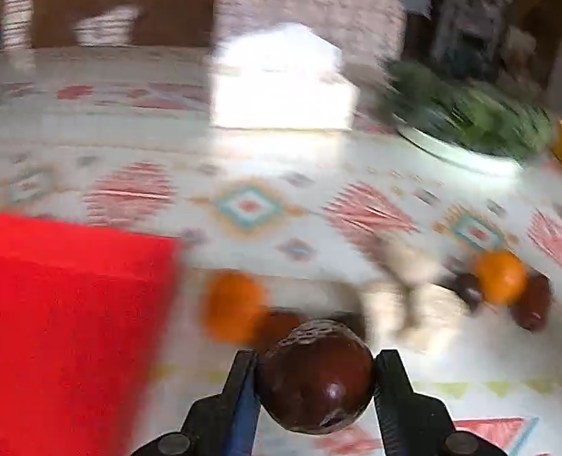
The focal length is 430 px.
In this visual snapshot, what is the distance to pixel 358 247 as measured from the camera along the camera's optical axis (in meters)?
0.290

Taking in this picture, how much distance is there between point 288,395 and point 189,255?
17.8 cm

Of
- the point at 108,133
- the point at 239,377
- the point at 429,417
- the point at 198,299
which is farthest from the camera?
the point at 108,133

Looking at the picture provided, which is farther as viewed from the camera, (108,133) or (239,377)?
(108,133)

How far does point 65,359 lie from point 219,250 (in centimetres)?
11.9

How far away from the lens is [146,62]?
1.874 ft

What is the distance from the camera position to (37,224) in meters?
0.219

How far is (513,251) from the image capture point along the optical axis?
30.9 cm

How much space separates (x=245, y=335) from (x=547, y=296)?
0.633 ft

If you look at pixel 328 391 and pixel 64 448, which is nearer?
pixel 328 391

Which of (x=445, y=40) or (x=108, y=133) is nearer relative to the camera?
(x=108, y=133)

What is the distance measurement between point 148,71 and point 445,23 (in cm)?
367.8

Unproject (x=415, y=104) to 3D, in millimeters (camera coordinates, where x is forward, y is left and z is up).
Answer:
(434, -144, 136)

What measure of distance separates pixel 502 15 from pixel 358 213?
3.962 metres

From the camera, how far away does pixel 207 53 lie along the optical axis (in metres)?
0.628

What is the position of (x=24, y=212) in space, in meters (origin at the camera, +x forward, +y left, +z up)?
(0.279, 0.192, 0.014)

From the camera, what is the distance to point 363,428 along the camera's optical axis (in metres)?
0.182

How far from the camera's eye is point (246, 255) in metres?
0.270

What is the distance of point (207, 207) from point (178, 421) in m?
0.164

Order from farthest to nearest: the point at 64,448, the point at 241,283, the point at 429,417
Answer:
the point at 241,283 > the point at 64,448 > the point at 429,417

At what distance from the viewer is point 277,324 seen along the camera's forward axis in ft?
0.636

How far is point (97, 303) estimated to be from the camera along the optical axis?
22.0cm

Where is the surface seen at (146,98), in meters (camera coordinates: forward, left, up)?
(0.462, 0.157, 0.150)
